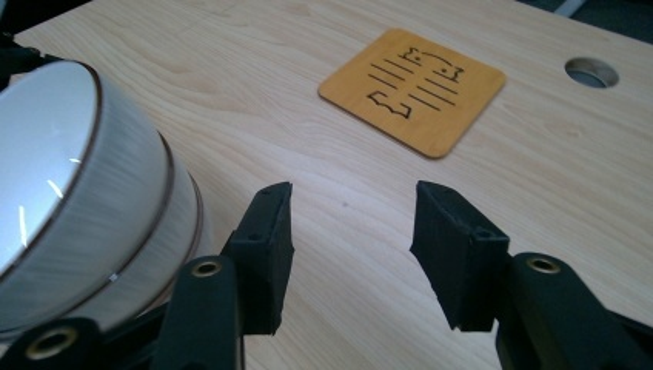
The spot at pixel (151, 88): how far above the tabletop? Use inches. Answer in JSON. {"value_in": 0.0}
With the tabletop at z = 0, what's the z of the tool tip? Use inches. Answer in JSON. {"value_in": 5.1}
